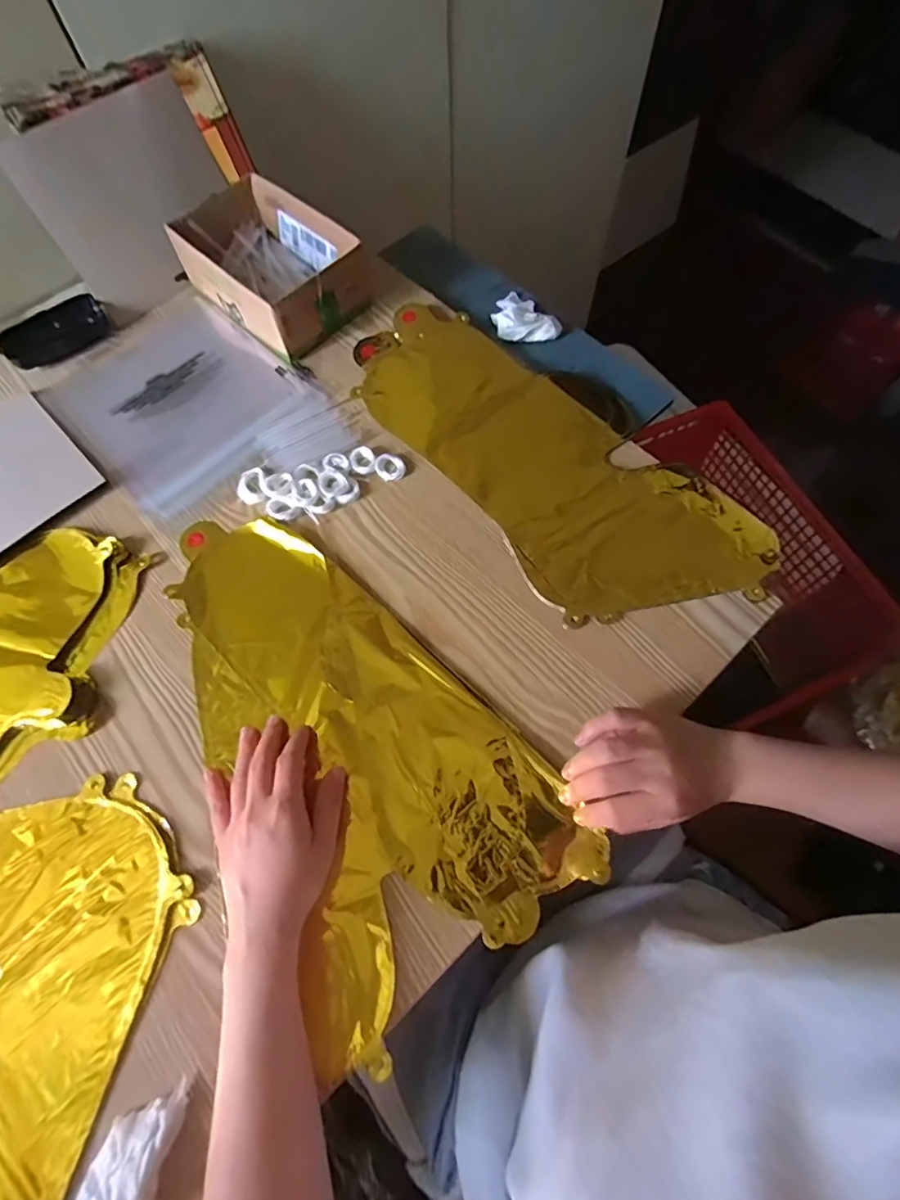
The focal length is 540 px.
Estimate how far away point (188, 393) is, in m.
0.56
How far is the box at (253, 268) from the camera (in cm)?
58.3
